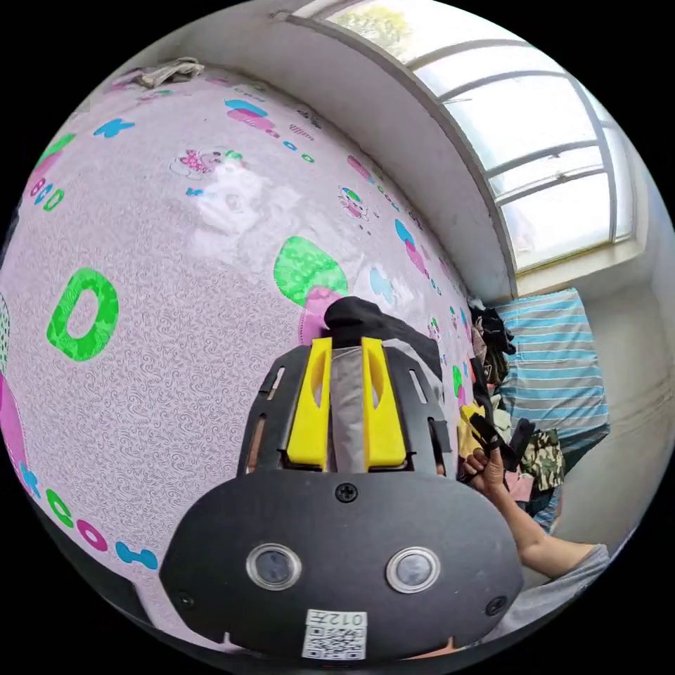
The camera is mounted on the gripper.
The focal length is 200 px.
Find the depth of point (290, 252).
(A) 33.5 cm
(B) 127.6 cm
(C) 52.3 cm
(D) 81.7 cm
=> A
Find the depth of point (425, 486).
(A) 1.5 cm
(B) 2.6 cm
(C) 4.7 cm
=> C
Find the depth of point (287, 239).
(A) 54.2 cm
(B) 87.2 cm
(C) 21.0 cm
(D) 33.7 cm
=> D
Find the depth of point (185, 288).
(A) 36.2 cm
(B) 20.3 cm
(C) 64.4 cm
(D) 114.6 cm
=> B
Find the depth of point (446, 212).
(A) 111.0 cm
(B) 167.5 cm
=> A
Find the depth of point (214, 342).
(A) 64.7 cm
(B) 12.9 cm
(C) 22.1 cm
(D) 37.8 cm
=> C
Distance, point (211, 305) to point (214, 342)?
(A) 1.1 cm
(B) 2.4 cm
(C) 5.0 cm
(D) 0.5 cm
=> C
